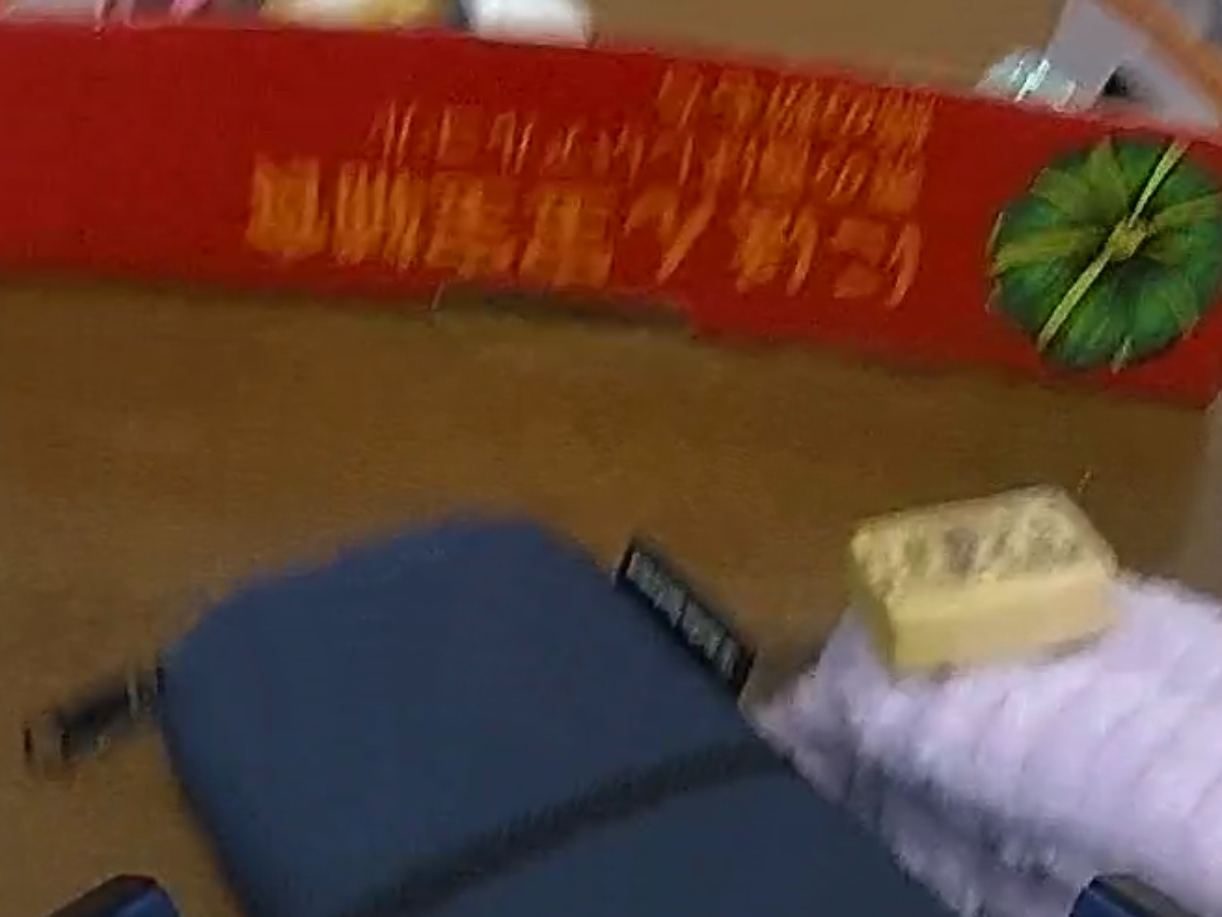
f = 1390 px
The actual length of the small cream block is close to 35 mm.
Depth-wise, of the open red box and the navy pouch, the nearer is the navy pouch.
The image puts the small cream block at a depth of 173 mm.
